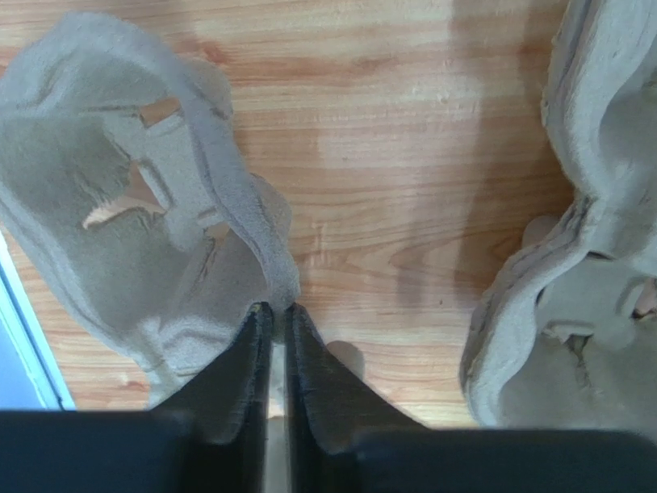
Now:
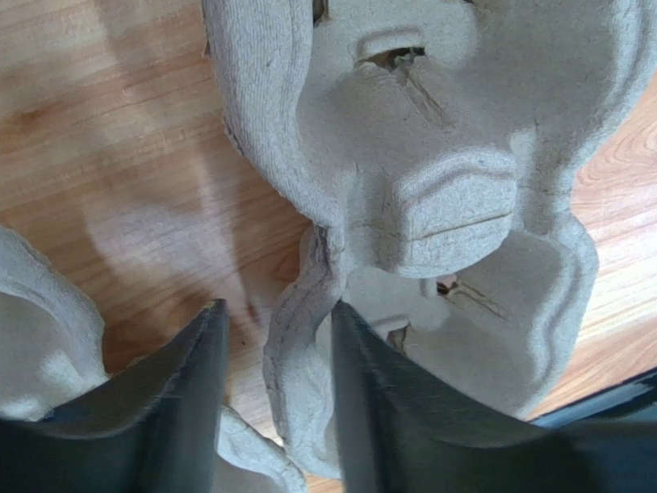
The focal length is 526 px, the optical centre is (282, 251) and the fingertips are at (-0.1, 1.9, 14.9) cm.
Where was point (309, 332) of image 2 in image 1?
[539, 285]
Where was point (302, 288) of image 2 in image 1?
[546, 248]
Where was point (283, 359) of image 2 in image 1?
[506, 301]
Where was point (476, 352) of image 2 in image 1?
[653, 380]
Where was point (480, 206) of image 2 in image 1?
out of view
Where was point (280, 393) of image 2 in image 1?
[488, 332]
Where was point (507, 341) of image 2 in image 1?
out of view
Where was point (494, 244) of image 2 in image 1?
out of view
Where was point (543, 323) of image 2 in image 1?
out of view
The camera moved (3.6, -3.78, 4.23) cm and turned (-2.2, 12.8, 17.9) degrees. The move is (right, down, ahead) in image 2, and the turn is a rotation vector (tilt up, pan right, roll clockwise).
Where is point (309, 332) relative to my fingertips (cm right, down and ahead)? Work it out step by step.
Same point in image 1: (539, 285)
Lens distortion: small
With the camera's turn undone = (539, 285) rotated by (2.2, -12.8, -17.9) degrees = (403, 206)
Shift in y = 206 - 332 = -126 px
Pixels from centre = 206 - 251 = -45 px
Depth = (focal length * move down - pixels from centre * move ahead) / shift = (526 * (-3.78) - (-45) * 4.23) / (-126) = (-1988.28 - (-190.35)) / (-126) = -1797.93 / (-126) = 14.3 cm
Right of the camera = (x - centre x) * depth / focal length = (309 - 282) * 14.3 / 526 = 0.7 cm
Down from the camera = (y - centre y) * depth / focal length = (332 - 251) * 14.3 / 526 = 2.2 cm
Offset = (right, down, depth) - fingertips = (0.7, 2.2, 14.3) - (-0.1, 1.9, 14.9) = (0.8, 0.3, -0.6) cm
Between the fingers? yes
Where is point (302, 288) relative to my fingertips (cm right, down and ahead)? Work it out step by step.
Same point in image 1: (546, 248)
Lens distortion: small
With the camera's turn undone = (546, 248) rotated by (2.2, -12.8, -17.9) degrees = (399, 171)
Shift in y = 171 - 288 = -117 px
Pixels from centre = 171 - 251 = -80 px
Depth = (focal length * move down - pixels from centre * move ahead) / shift = (526 * (-3.78) - (-80) * 4.23) / (-117) = (-1988.28 - (-338.4)) / (-117) = -1649.88 / (-117) = 14.1 cm
Right of the camera = (x - centre x) * depth / focal length = (302 - 282) * 14.1 / 526 = 0.5 cm
Down from the camera = (y - centre y) * depth / focal length = (288 - 251) * 14.1 / 526 = 1.0 cm
Offset = (right, down, depth) - fingertips = (0.5, 1.0, 14.1) - (-0.1, 1.9, 14.9) = (0.6, -0.9, -0.8) cm
Between the fingers? maybe
